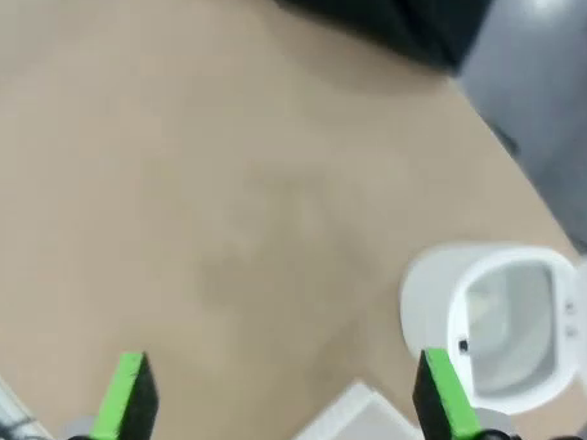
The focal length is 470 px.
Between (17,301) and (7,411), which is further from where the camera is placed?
(7,411)

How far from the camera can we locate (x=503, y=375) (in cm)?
41.2

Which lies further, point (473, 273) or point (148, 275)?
point (148, 275)

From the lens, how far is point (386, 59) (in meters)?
0.464

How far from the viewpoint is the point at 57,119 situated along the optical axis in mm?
447

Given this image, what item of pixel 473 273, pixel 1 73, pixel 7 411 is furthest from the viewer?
pixel 7 411

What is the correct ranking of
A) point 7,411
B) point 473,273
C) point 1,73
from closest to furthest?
point 473,273 < point 1,73 < point 7,411

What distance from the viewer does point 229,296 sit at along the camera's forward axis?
45.9 centimetres

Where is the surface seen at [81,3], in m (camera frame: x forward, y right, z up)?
(0.444, -0.235, 0.241)

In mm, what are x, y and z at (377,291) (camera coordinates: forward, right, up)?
(467, 85, -72)

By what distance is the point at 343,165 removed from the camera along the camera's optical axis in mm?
464

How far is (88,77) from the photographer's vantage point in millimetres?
448

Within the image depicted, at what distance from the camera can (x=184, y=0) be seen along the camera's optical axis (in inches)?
17.76

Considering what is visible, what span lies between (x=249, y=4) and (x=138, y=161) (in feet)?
0.647

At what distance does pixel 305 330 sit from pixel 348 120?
0.215 meters

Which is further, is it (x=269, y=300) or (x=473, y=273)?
(x=269, y=300)

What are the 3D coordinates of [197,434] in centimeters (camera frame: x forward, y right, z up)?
(45.7, -10.5, -22.5)

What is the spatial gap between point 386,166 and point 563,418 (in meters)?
0.385

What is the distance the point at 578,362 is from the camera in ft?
1.098

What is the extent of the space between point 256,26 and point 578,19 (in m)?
1.560

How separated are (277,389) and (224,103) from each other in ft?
0.965

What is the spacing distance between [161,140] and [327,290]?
22.4 centimetres

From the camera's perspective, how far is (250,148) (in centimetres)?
45.9
